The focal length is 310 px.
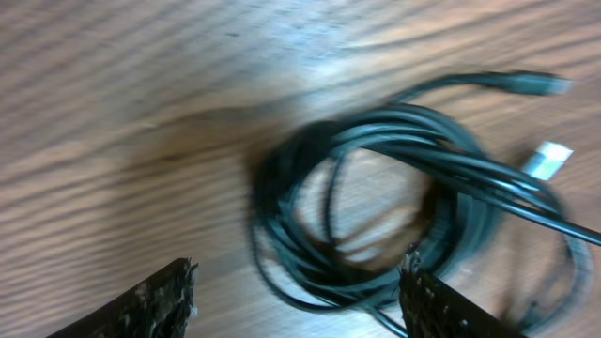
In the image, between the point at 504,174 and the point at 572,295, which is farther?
the point at 572,295

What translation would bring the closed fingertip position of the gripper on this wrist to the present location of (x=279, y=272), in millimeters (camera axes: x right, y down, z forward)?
(-10, 18, 58)

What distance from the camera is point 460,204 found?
13.7 centimetres

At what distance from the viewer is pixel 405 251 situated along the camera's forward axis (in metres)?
0.160

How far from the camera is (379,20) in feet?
0.437

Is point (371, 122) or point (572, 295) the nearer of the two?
point (371, 122)

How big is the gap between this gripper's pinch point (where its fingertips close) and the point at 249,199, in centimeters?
5.7

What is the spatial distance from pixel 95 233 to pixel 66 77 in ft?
0.222

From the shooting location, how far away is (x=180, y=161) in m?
0.135

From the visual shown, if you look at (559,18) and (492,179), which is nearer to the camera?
(492,179)

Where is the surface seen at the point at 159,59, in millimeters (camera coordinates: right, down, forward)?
(-59, -45, 125)

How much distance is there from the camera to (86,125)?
0.127m

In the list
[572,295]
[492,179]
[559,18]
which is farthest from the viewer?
[572,295]

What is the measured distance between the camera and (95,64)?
12.2cm

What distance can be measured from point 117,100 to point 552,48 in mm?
202

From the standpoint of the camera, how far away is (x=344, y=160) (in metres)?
0.144

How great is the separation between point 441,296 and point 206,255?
0.109 metres

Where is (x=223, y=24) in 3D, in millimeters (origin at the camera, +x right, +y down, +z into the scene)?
(-32, -60, 125)

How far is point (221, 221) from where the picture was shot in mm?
143

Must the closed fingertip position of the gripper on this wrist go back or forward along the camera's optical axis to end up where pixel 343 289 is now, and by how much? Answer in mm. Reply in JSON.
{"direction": "forward", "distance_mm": 46}

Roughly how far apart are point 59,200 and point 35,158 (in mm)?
20

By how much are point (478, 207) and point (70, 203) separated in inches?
7.11

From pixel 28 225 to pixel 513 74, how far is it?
0.763 ft

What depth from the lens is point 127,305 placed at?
2.51 inches

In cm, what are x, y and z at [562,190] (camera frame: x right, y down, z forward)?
(14.3, 1.1, 16.5)

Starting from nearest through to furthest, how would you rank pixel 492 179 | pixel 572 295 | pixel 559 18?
1. pixel 492 179
2. pixel 559 18
3. pixel 572 295

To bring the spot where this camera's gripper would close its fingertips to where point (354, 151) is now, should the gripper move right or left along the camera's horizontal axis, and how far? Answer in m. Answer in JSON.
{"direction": "right", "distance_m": 0.026}
